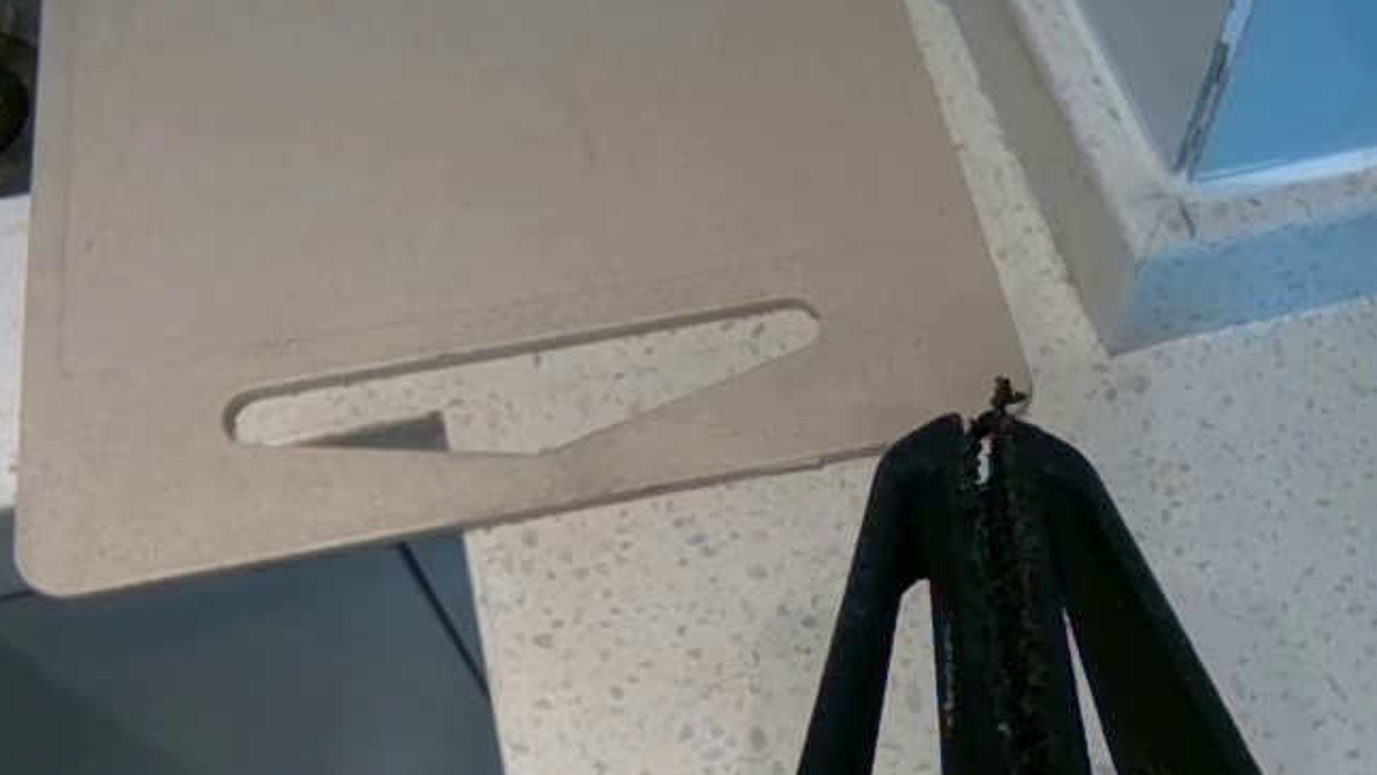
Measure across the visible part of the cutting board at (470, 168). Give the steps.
Actual span ~ 25.6 cm
Edge pixels: (37, 168), (956, 168)
Span in pixels = 956 - 37 = 919 px
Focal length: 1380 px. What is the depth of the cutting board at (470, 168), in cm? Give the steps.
Depth = focal length * actual span / span in pixels = 1380 * 25.6 / 919 = 38.4 cm
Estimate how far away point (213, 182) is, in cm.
37.9
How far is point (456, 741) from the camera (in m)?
0.590
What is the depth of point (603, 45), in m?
0.404
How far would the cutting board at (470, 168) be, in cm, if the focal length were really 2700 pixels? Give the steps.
Depth = focal length * actual span / span in pixels = 2700 * 25.6 / 919 = 75.2 cm
